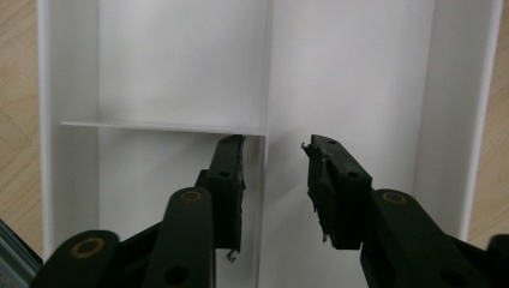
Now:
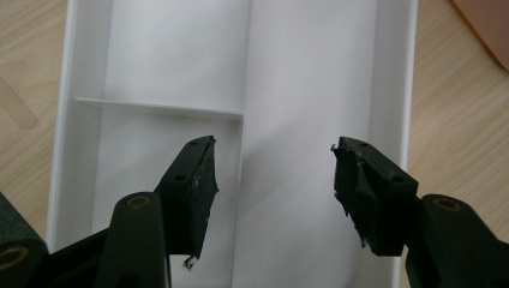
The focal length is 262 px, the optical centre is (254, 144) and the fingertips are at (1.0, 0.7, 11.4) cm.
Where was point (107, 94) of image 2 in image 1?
[102, 109]
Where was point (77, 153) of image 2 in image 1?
[71, 181]
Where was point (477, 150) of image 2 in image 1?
out of view
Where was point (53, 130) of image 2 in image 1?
[39, 157]
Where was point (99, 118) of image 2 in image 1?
[95, 136]
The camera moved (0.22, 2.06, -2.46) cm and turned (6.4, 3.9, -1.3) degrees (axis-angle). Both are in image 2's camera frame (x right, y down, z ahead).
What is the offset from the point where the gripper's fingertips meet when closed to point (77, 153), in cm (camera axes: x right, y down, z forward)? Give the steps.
In image 1: (71, 181)
Lens distortion: small
With the camera's turn undone = (71, 181) rotated by (-6.4, -3.9, 1.3) degrees = (37, 210)
Parallax in y = 210 - 153 = 57 px
Pixels from centre = 210 - 144 = 66 px
Depth = (focal length * move down - pixels from centre * move ahead) / parallax = (262 * 2.06 - 66 * (-2.46)) / 57 = (539.72 - (-162.36)) / 57 = 702.08 / 57 = 12.3 cm
Right of the camera = (x - centre x) * depth / focal length = (77 - 254) * 12.3 / 262 = -8.3 cm
Down from the camera = (y - centre y) * depth / focal length = (153 - 144) * 12.3 / 262 = 0.4 cm
From the fingertips = (right, down, depth) - fingertips = (-8.3, 0.4, 12.3) - (1.0, 0.7, 11.4) = (-9.3, -0.3, 0.9) cm
Between the fingers? no
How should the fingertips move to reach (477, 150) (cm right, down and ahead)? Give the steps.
In image 1: out of view, so can't triangulate
Estimated depth ≈ 16.1 cm
Right of the camera ≈ 13.9 cm
Down from the camera ≈ 0.4 cm
From the fingertips = (right, down, depth) - fingertips = (13.9, 0.4, 16.1) - (1.0, 0.7, 11.4) = (12.9, -0.3, 4.7) cm
Between the fingers? no
